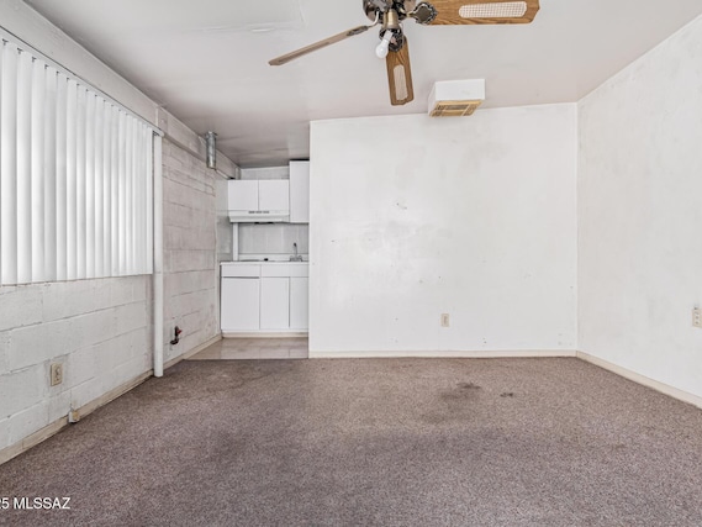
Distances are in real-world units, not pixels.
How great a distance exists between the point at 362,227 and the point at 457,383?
170cm

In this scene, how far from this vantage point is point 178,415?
2386mm

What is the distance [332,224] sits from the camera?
3784 mm

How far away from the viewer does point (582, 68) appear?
2846 millimetres

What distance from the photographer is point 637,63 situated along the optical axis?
2757 millimetres

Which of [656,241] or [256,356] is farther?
[256,356]

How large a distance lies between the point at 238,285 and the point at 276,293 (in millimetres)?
494

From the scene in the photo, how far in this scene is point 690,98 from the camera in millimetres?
2356

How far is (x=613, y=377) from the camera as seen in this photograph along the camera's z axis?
2.94 metres

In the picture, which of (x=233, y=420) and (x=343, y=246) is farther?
(x=343, y=246)

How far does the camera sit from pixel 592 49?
256 cm

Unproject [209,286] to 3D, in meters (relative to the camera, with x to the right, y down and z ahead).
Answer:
(-1.67, 0.28, 4.49)

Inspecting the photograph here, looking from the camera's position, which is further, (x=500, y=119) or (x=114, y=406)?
(x=500, y=119)

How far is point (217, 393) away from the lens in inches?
110

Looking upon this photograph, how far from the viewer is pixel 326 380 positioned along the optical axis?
3025 millimetres

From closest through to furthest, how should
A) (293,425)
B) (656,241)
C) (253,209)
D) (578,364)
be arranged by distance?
(293,425)
(656,241)
(578,364)
(253,209)

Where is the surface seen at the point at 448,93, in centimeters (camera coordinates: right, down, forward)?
(79, -138, 304)

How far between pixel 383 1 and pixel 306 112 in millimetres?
2017

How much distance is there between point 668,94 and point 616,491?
253 cm

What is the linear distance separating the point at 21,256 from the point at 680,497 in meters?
3.14

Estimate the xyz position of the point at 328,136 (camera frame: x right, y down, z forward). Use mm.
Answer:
(-219, -1270, 3783)

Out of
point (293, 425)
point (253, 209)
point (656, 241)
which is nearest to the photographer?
point (293, 425)

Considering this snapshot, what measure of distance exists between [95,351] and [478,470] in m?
2.43
